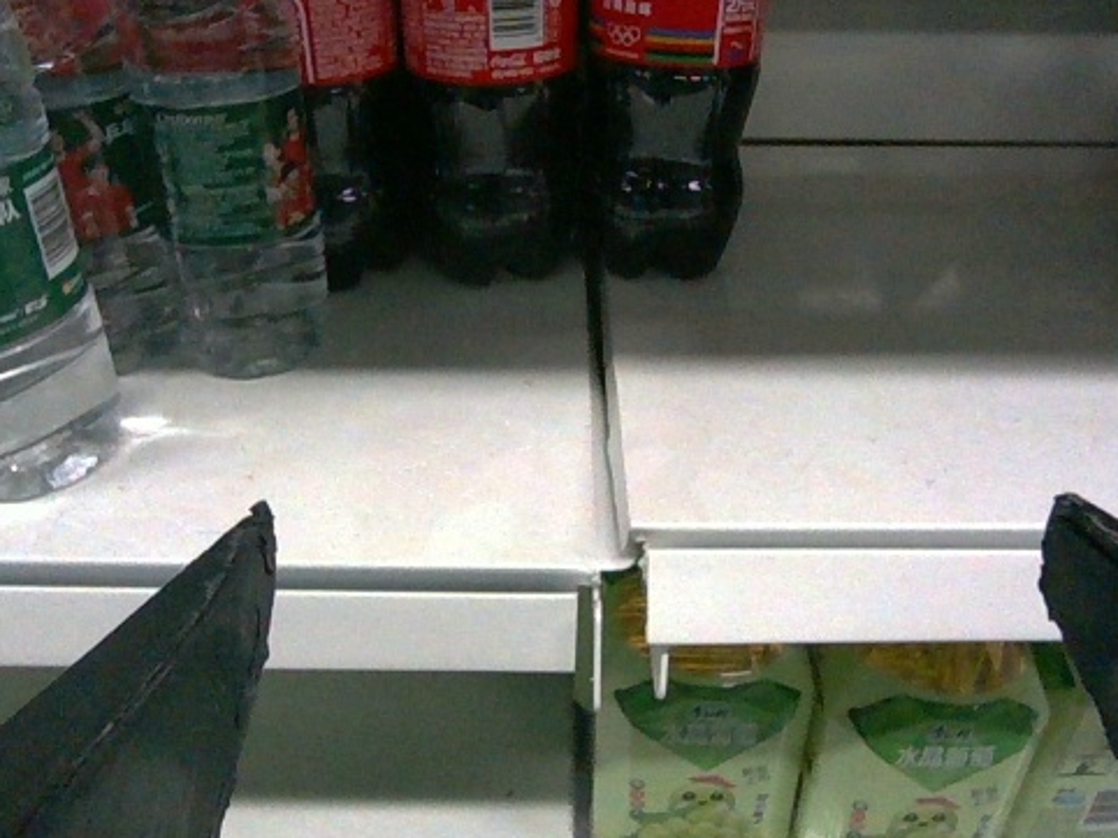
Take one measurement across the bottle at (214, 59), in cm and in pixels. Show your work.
Physical size ≈ 5.9 cm
Edges: (130, 75), (297, 44)
Apparent size = √((297 - 130)² + (75 - 44)²) = 170 px
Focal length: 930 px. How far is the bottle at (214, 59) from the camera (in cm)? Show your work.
Distance = focal length · physical size / apparent size = 930 · 5.9 / 170 = 32.3 cm
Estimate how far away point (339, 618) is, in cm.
29.7
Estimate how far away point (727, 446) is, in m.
0.333
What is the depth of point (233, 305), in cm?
36.8
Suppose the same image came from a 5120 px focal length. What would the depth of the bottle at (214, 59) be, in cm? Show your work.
Distance = focal length · physical size / apparent size = 5120 · 5.9 / 170 = 177.7 cm
